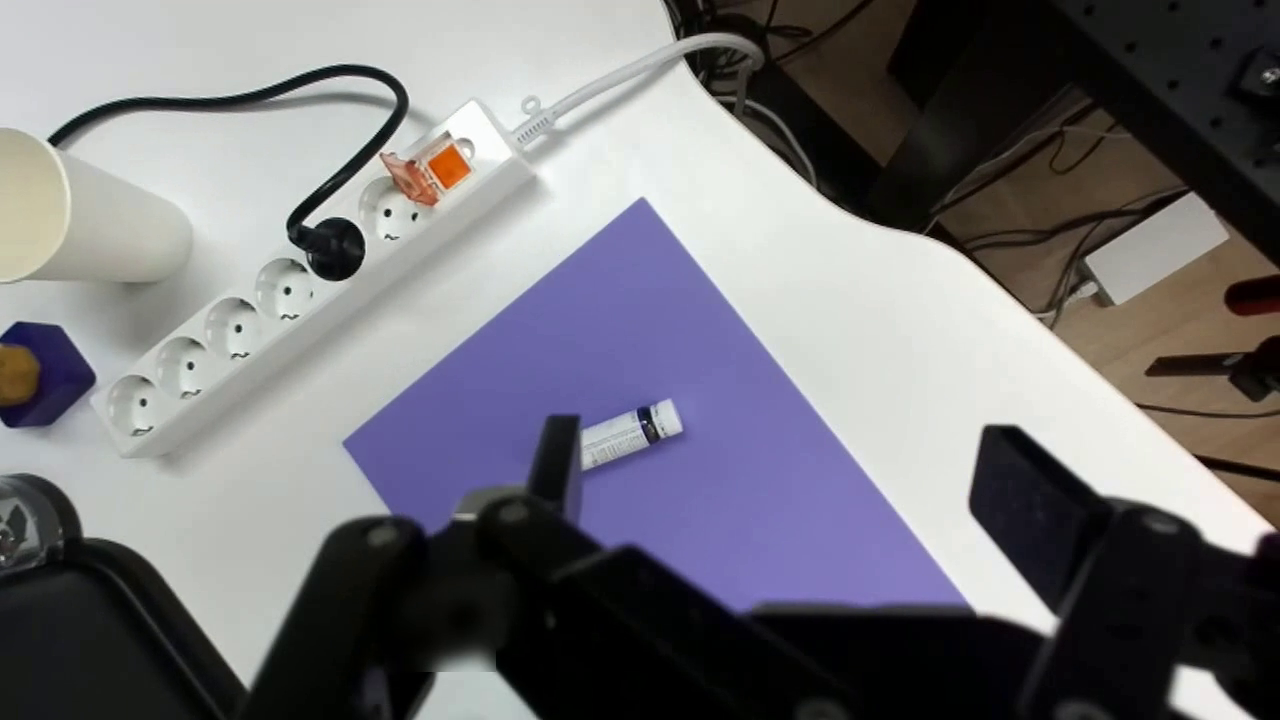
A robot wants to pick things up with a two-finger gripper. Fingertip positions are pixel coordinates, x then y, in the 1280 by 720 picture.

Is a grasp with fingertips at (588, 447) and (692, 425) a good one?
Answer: Yes

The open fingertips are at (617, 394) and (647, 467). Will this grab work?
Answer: Yes

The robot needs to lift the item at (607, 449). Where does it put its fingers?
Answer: [[624, 396], [649, 461]]

